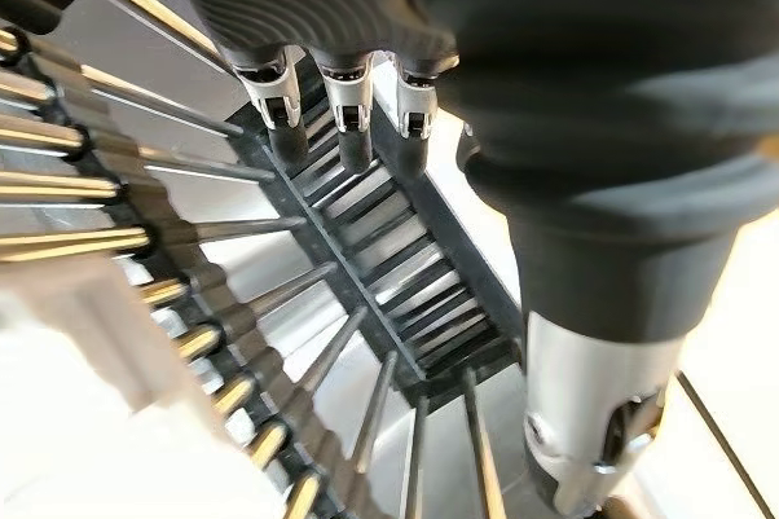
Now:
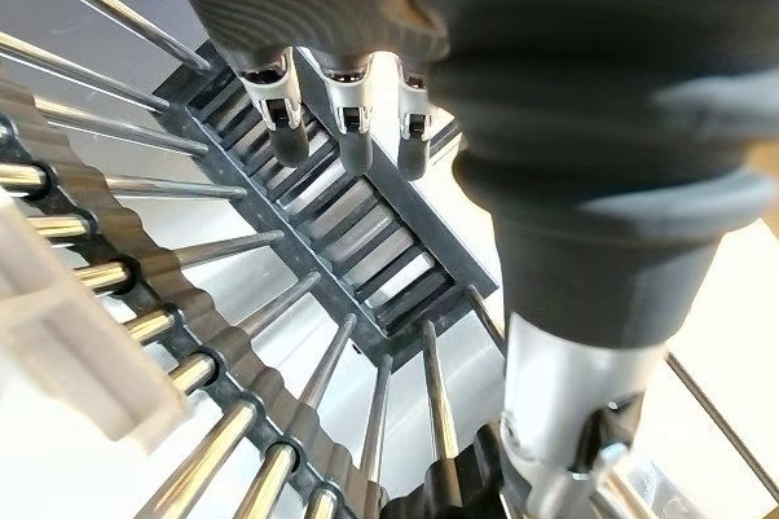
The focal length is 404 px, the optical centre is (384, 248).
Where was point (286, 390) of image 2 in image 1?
[340, 450]
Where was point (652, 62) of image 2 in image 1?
on the gripper
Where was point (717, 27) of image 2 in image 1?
on the gripper
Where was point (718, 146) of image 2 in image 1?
on the gripper
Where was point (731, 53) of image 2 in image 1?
on the gripper
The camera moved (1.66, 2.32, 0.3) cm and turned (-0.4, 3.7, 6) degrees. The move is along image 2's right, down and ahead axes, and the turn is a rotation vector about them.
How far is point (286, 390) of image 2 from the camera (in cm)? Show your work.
In image 1: (340, 450)
Lens distortion: small
With the camera's turn undone = (340, 450) rotated by (0.4, -3.7, -6) degrees = (335, 453)
Disparity in y = 453 - 390 = 63 px
Pixels from centre = 453 - 248 = 205 px
Depth = (focal length * move down - pixels from centre * move ahead) / disparity = (404 * 2.32 - 205 * 0.3) / 63 = (937.28 - 61.5) / 63 = 875.78 / 63 = 13.9 cm
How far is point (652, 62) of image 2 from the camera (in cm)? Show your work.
In image 1: it moves with the camera, so can't triangulate
Depth ≈ 4.5 cm
